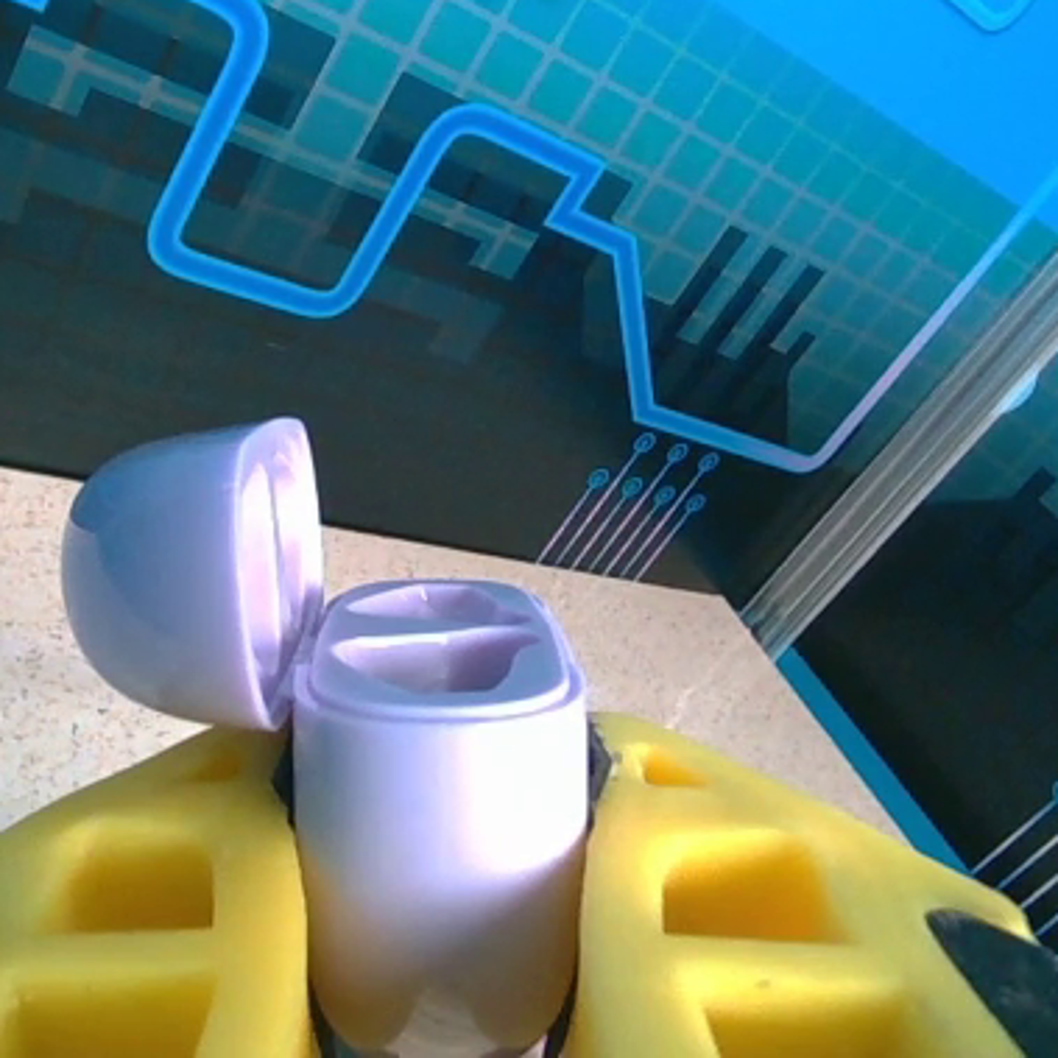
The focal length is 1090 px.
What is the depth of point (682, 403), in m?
0.799
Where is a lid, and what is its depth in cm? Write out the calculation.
Location: (191, 534)
Edge pixels: (192, 436), (192, 718)
Size in pixels = 718 - 436 = 282 px
Physical size ≈ 2.0 cm
Distance = focal length · physical size / size in pixels = 1090 · 2.0 / 282 = 7.7 cm
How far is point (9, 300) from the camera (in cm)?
55.8
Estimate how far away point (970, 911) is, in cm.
6.1
